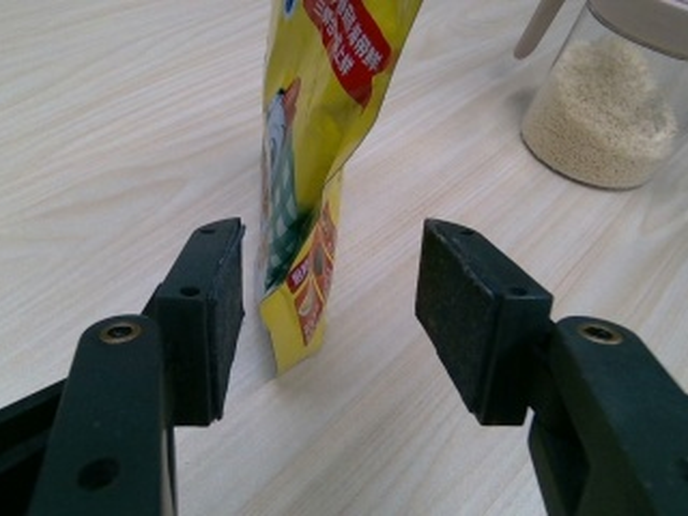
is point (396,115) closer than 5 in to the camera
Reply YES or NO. NO
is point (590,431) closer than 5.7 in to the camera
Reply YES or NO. YES
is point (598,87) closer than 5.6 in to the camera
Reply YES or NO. NO
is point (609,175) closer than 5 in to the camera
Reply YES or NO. NO
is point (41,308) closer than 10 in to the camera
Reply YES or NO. YES
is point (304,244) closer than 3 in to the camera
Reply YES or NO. NO
